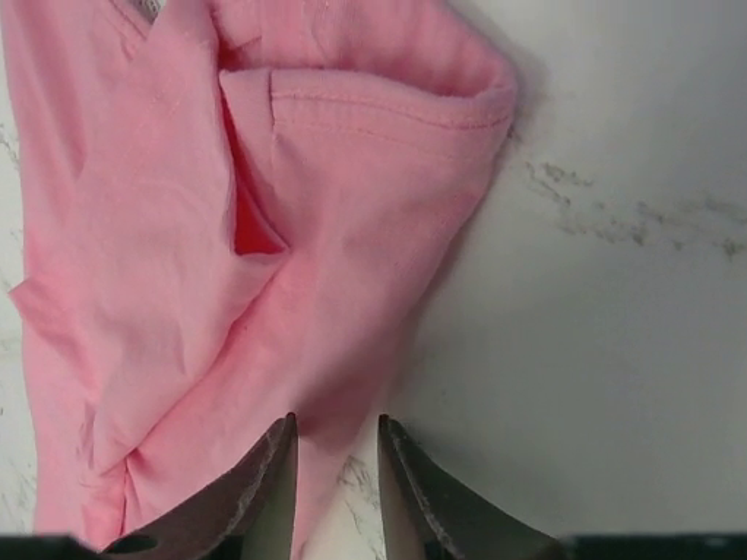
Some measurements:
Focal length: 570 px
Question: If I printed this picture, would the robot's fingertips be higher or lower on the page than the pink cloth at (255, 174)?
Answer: lower

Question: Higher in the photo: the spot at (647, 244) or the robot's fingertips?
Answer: the spot at (647, 244)

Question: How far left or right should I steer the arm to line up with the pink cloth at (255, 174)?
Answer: 2.1 cm to the left

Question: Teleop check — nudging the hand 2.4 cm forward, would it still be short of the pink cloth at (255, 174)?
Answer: yes

